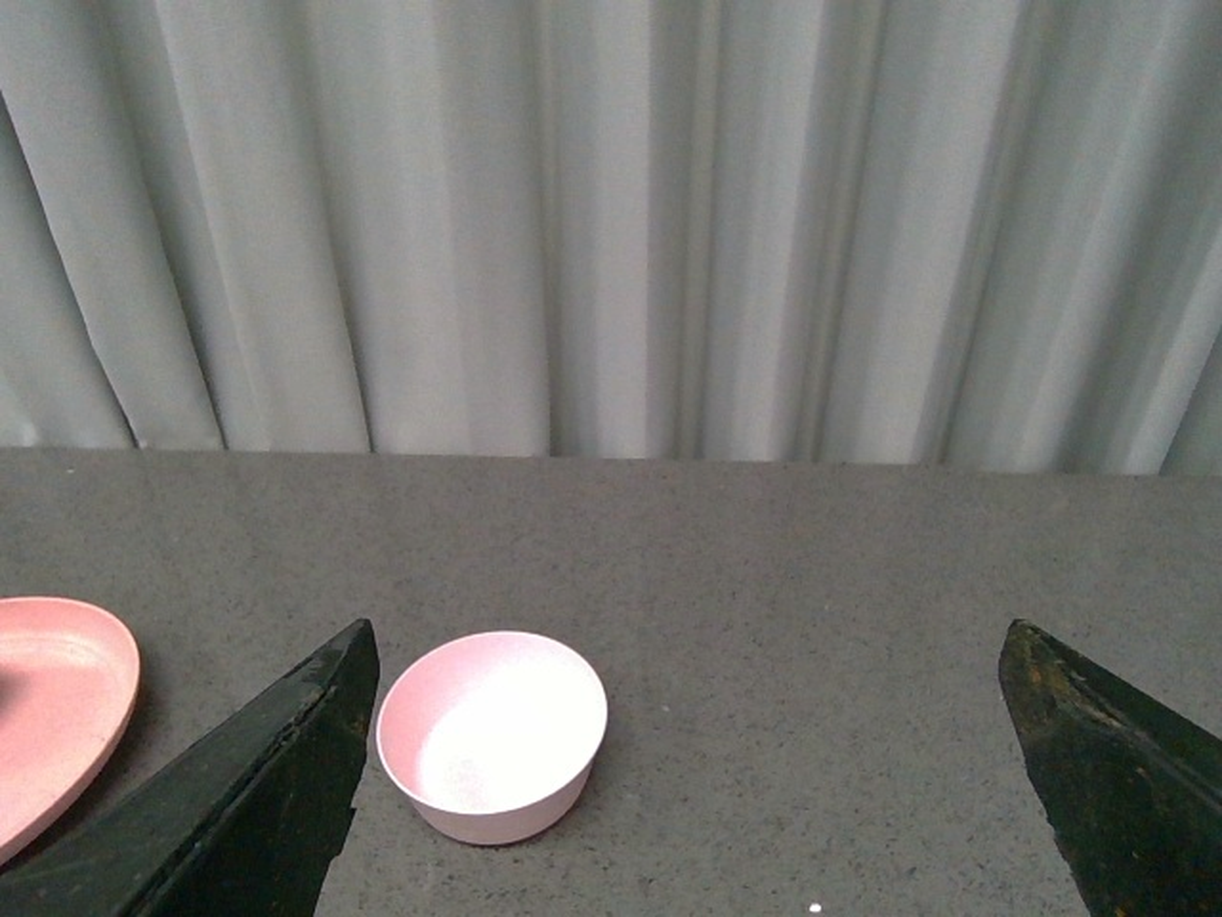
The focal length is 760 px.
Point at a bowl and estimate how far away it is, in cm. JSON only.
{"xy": [493, 734], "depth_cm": 44.8}
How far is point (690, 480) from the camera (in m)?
0.693
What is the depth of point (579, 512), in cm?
64.6
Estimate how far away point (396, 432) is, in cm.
74.0
